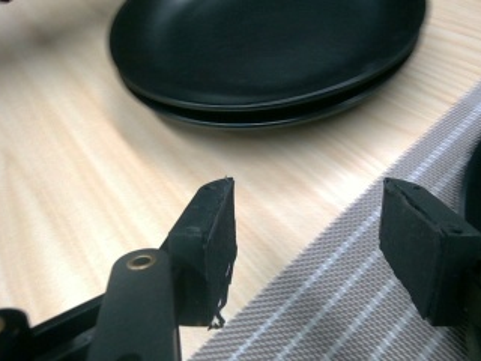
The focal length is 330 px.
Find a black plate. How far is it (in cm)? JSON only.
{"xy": [209, 54], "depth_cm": 22.7}
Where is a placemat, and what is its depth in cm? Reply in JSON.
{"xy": [332, 312], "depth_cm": 13.8}
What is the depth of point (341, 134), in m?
0.20
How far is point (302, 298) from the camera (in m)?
0.14
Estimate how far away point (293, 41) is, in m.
0.23
